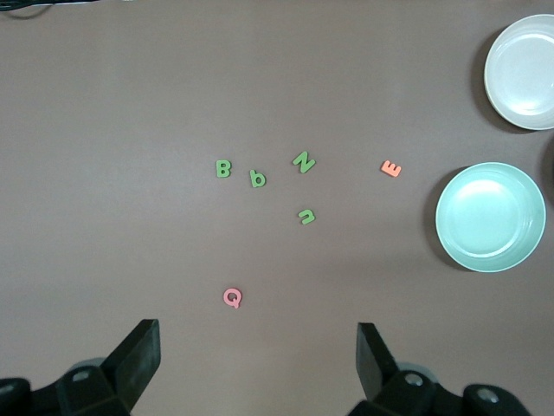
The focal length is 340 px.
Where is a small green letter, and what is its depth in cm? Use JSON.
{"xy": [222, 165], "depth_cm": 61.5}
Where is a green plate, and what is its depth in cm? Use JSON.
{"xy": [491, 210], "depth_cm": 61.4}
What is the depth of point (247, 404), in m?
0.644
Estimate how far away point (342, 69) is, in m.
0.609
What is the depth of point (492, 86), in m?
0.594
